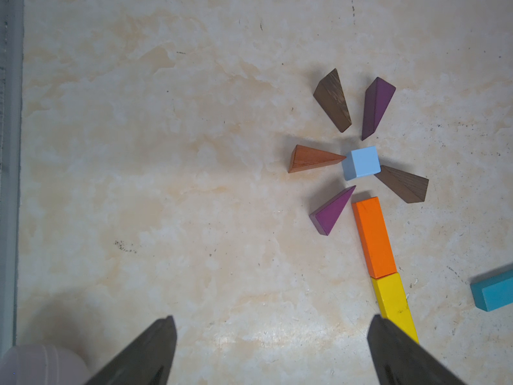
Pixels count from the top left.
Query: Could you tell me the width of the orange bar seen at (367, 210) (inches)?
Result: 1.3 in
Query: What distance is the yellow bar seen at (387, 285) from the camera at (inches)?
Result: 10.2 in
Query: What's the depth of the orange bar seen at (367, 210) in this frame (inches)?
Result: 10.3 in
